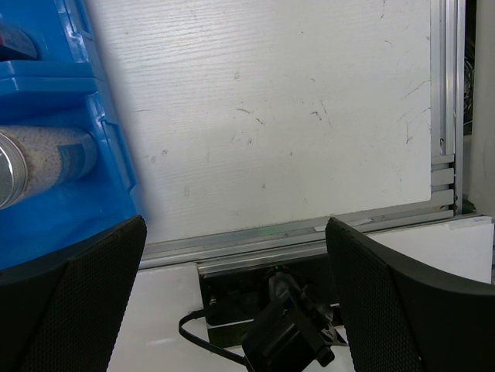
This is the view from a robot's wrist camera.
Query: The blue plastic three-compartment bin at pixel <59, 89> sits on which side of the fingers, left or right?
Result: left
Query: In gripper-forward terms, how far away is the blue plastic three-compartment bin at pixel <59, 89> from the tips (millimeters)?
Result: 134
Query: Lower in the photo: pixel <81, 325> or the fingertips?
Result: pixel <81, 325>
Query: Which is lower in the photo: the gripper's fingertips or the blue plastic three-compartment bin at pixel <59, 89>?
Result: the gripper's fingertips
